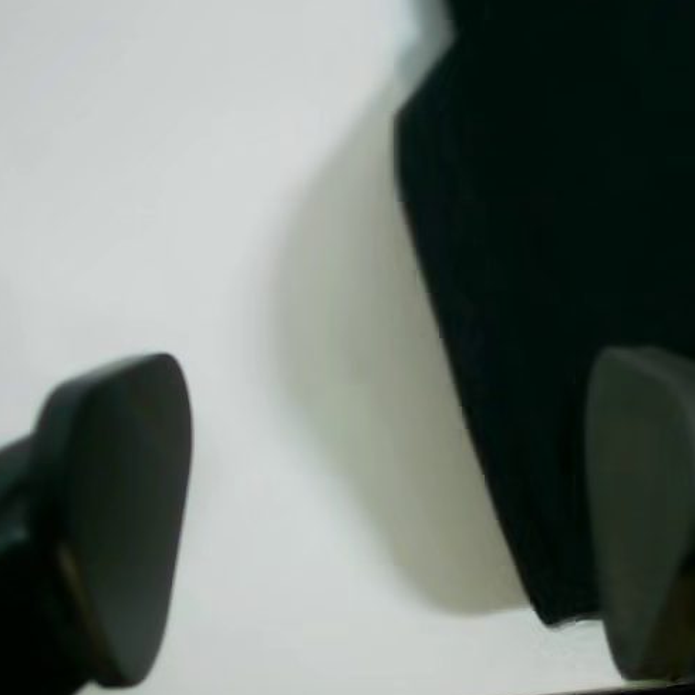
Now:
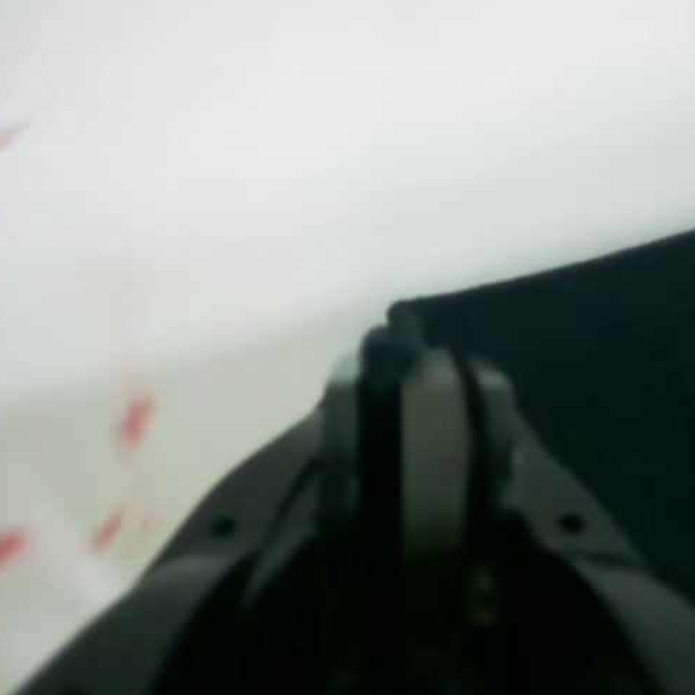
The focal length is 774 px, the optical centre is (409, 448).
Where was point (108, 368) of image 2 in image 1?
out of view
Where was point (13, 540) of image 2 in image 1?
out of view
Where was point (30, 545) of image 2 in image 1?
out of view
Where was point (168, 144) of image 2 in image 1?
out of view
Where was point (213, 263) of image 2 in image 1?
out of view
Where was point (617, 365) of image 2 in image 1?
out of view
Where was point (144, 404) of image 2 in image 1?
out of view
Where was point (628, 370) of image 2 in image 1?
out of view
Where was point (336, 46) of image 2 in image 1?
out of view
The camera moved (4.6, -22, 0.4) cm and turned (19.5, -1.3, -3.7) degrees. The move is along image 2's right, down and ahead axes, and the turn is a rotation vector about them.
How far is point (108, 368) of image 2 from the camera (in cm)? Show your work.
In image 1: out of view, so can't triangulate
Estimated depth ≈ 24.5 cm
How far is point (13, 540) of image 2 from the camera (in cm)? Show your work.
In image 1: out of view, so can't triangulate
Estimated depth ≈ 25.0 cm
